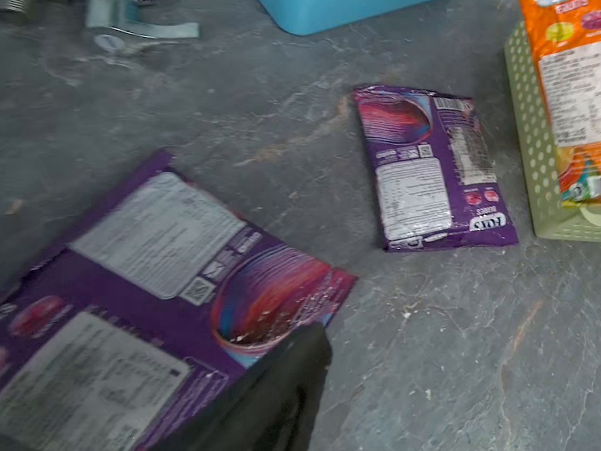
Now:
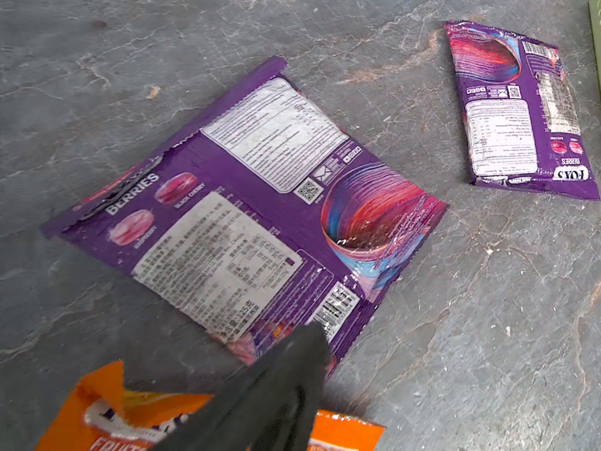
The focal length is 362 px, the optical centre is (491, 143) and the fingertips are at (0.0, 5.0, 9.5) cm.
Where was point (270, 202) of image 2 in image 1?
[151, 312]
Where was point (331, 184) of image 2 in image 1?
[224, 279]
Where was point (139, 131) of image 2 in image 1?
out of view
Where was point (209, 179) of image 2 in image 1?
[77, 299]
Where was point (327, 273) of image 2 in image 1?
[219, 377]
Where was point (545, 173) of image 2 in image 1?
[461, 226]
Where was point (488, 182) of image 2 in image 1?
[401, 246]
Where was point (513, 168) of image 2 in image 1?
[427, 227]
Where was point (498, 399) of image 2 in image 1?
out of view
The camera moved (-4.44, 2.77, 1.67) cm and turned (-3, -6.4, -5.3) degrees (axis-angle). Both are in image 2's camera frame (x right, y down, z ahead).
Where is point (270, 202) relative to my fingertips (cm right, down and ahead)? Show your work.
In image 1: (151, 312)
Lens distortion: small
With the camera's turn undone = (151, 312) rotated by (3, 6.4, 5.3) degrees = (214, 249)
Parallax in x = 214 - 270 = -56 px
Pixels from centre = 214 - 491 = -277 px
Depth = (focal length * move right - pixels from centre * move ahead) / parallax = (362 * (-4.44) - (-277) * 1.67) / (-56) = (-1607.28 - (-462.59)) / (-56) = -1144.69 / (-56) = 20.4 cm
Right of the camera ~ -12.5 cm
Down from the camera ~ 3.1 cm
Offset = (right, down, depth) - fingertips = (-12.5, 3.1, 20.4) - (0.0, 5.0, 9.5) = (-12.5, -1.9, 10.9) cm
Between the fingers? no
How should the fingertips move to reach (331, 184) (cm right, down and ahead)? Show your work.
In image 1: (224, 279)
Lens distortion: small
With the camera's turn undone = (224, 279) rotated by (3, 6.4, 5.3) degrees = (276, 228)
Parallax in x = 276 - 331 = -55 px
Pixels from centre = 276 - 491 = -215 px
Depth = (focal length * move right - pixels from centre * move ahead) / parallax = (362 * (-4.44) - (-215) * 1.67) / (-55) = (-1607.28 - (-359.05)) / (-55) = -1248.23 / (-55) = 22.7 cm
Right of the camera ~ -10.0 cm
Down from the camera ~ 2.4 cm
Offset = (right, down, depth) - fingertips = (-10.0, 2.4, 22.7) - (0.0, 5.0, 9.5) = (-10.0, -2.6, 13.2) cm
Between the fingers? no
